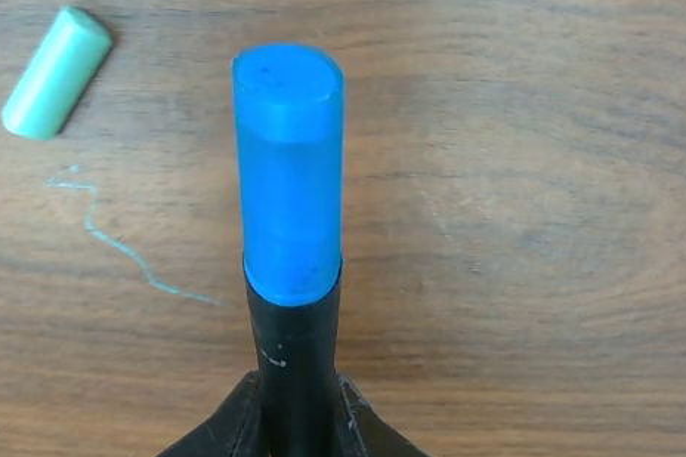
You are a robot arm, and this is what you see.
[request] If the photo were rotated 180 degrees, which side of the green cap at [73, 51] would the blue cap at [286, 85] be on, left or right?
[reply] Left
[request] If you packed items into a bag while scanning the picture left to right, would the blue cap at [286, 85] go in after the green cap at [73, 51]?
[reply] Yes
